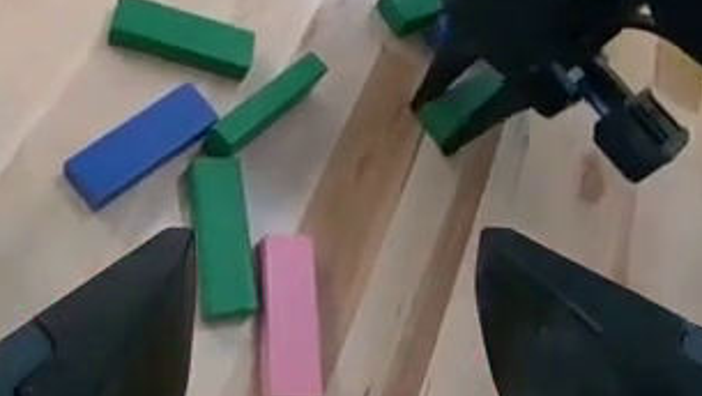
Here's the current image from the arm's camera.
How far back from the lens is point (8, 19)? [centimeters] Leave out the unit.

35.0

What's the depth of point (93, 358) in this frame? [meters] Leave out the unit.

0.067

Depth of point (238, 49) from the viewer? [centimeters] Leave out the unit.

38.3

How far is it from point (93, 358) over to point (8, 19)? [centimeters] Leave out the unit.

33.5

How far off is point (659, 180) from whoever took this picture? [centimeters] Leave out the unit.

49.2

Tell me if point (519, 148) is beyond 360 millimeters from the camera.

yes

